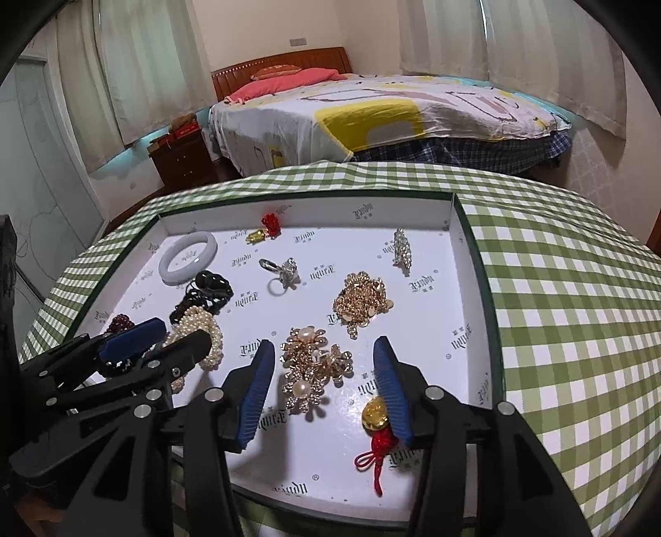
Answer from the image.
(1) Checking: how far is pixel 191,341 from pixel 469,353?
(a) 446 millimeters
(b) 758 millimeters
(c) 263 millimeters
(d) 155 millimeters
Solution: (d)
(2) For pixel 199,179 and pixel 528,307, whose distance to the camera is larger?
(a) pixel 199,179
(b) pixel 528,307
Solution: (a)
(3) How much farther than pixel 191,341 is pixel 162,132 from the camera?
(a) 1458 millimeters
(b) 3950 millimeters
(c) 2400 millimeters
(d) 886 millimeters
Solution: (a)
